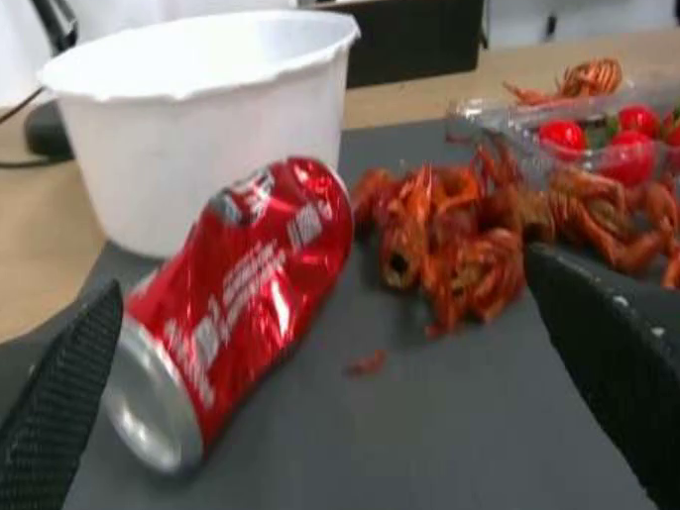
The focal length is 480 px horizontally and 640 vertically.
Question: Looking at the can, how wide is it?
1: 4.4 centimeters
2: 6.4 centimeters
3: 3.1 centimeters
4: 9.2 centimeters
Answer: 2

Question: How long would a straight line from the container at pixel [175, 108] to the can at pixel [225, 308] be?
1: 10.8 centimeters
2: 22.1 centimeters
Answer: 1

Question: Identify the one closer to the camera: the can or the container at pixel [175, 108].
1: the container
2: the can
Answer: 2

